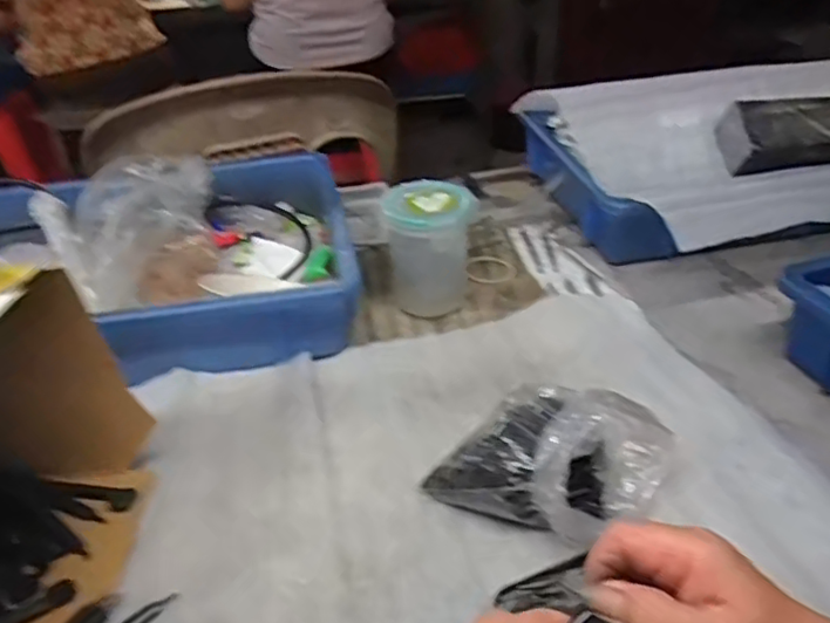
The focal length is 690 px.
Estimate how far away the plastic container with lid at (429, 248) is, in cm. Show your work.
Edge pixels: (428, 179), (428, 317)
Real size ≈ 12.4 cm
Apparent size = 317 − 179 = 138 px
Depth = focal length × real size / apparent size = 690 × 12.4 / 138 = 62.0 cm
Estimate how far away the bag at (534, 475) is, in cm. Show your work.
Edge pixels: (435, 466), (673, 466)
Real size ≈ 15.0 cm
Apparent size = 673 − 435 = 238 px
Depth = focal length × real size / apparent size = 690 × 15.0 / 238 = 43.5 cm
